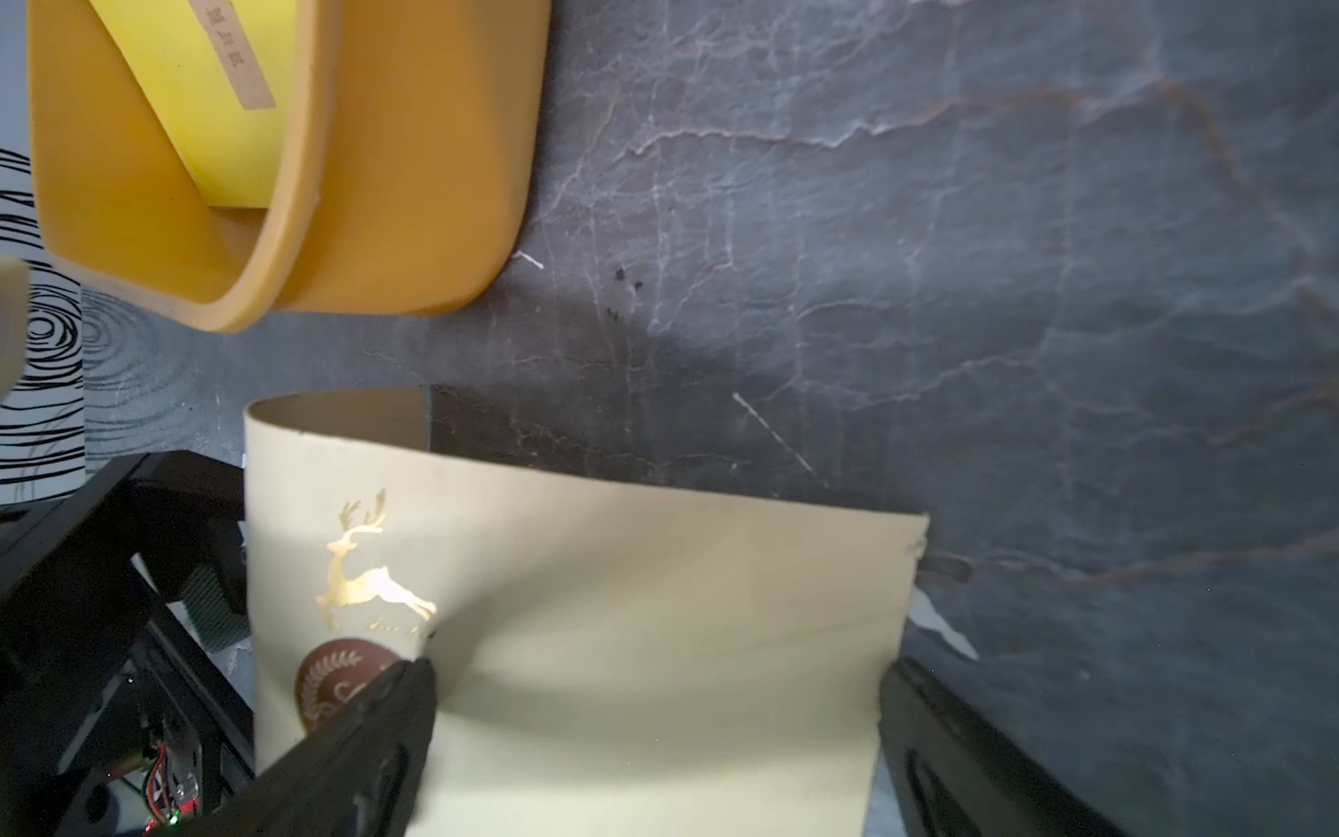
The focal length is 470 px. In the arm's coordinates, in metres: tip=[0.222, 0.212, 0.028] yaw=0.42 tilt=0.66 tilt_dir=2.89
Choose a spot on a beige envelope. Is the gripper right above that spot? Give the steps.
Beige envelope: pixel (616, 615)
Spot straight below the gripper: (659, 683)
Error right in the image: about -0.005 m
Error up in the image: about 0.015 m
Image right, in the arm's axes = (cos(yaw), sin(yaw)) = (cos(0.42), sin(0.42)) = (0.913, 0.408)
Image up, in the arm's axes = (-sin(yaw), cos(yaw)) = (-0.408, 0.913)
Move = error right * image right + error up * image up = -0.005 * (0.913, 0.408) + 0.015 * (-0.408, 0.913) = (-0.011, 0.012) m
New position = tip + move = (0.222, 0.212) + (-0.011, 0.012) = (0.211, 0.224) m
Distance to move = sqrt((-0.011)^2 + 0.012^2) = 0.016 m
Lined up (within 0.02 m)? 0.016 < 0.02, so yes
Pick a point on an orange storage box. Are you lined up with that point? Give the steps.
Orange storage box: pixel (406, 180)
Spot straight below the gripper: (659, 683)
Error right in the image: about -0.060 m
Error up in the image: about 0.100 m
Image right, in the arm's axes = (cos(yaw), sin(yaw)) = (cos(0.42), sin(0.42)) = (0.913, 0.408)
Image up, in the arm's axes = (-sin(yaw), cos(yaw)) = (-0.408, 0.913)
Move = error right * image right + error up * image up = -0.060 * (0.913, 0.408) + 0.100 * (-0.408, 0.913) = (-0.096, 0.067) m
New position = tip + move = (0.222, 0.212) + (-0.096, 0.067) = (0.126, 0.279) m
Distance to move = sqrt((-0.096)^2 + 0.067^2) = 0.117 m
Lined up (within 0.02 m)? 0.117 >= 0.02, so no
